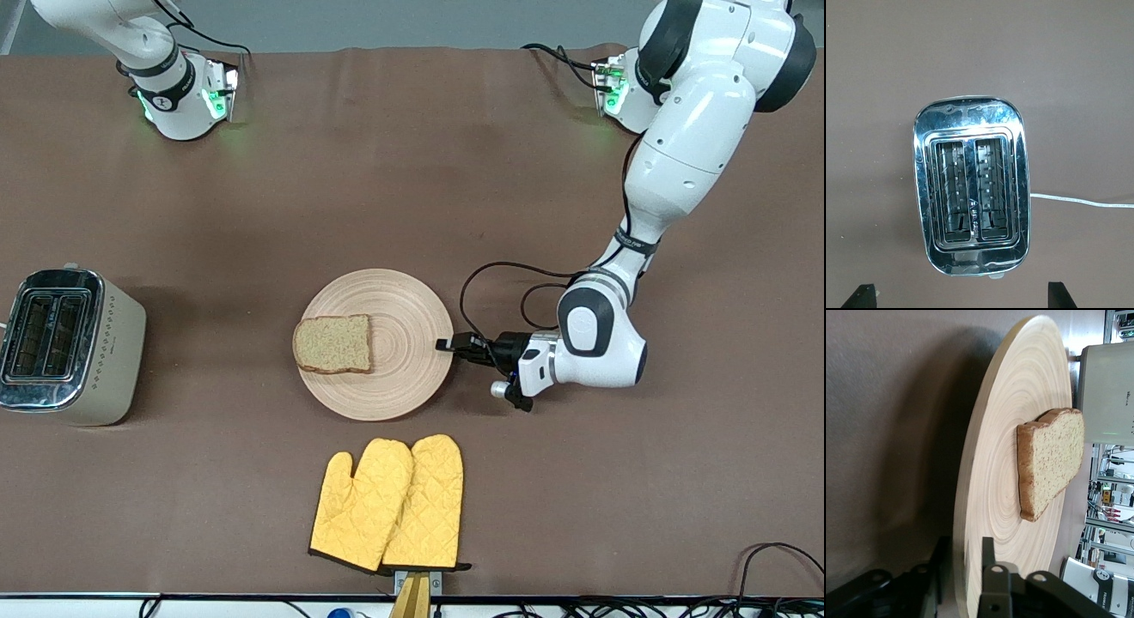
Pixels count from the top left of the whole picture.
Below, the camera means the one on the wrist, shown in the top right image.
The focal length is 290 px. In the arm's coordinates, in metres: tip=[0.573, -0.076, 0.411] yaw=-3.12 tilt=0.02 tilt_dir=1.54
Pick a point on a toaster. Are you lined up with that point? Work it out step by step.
Toaster: at (971, 189)
Going straight down, the gripper lands at: (971, 201)
Offset right in the picture ≈ -0.001 m
Offset up in the picture ≈ 0.018 m
Picture right, in the arm's axes = (cos(yaw), sin(yaw)) = (cos(-3.12), sin(-3.12)) = (-1.000, -0.022)
Picture up, in the arm's axes = (-sin(yaw), cos(yaw)) = (0.022, -1.000)
Move = offset right * picture right + offset up * picture up = -0.001 * (-1.000, -0.022) + 0.018 * (0.022, -1.000) = (0.001, -0.018) m
New position = tip + move = (0.573, -0.076) + (0.001, -0.018) = (0.574, -0.094) m
Length of the move = sqrt(0.001^2 + (-0.018)^2) = 0.018 m
Lined up (within 0.02 m)? 0.018 < 0.02, so yes
